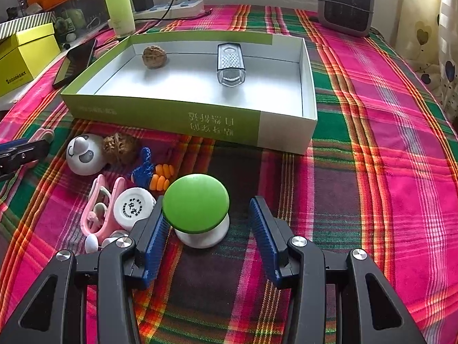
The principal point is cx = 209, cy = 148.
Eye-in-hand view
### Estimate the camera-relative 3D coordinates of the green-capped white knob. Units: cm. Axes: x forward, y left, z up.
[9.8, 0.6, -3.0]

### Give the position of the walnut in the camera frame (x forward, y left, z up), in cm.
[23.1, 6.5, 11.0]

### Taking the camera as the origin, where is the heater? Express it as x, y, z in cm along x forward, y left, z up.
[26.2, -26.0, 27.5]

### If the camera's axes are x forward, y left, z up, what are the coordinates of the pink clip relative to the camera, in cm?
[11.9, 6.9, -4.2]

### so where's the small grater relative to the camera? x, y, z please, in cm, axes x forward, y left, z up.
[18.9, -2.0, 7.8]

